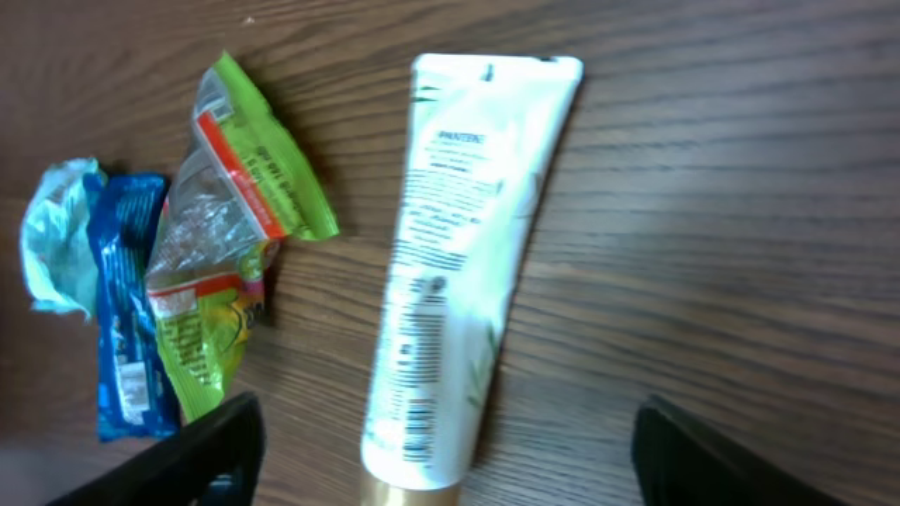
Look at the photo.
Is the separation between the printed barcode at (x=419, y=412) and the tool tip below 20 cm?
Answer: Yes
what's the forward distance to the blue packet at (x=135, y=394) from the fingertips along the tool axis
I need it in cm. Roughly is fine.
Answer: 17 cm
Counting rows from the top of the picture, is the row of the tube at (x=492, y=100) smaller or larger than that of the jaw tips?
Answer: Smaller
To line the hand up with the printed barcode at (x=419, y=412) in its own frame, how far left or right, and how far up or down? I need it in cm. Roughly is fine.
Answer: Left 1 cm; down 6 cm
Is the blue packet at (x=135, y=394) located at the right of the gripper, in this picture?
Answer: No
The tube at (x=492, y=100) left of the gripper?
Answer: No
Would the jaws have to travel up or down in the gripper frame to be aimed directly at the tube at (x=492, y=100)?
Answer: Up
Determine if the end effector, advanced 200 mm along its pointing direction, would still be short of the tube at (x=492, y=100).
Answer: No
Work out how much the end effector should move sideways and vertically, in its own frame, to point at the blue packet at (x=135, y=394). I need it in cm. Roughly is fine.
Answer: Left 22 cm; down 15 cm
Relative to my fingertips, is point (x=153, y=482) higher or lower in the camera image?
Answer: Lower
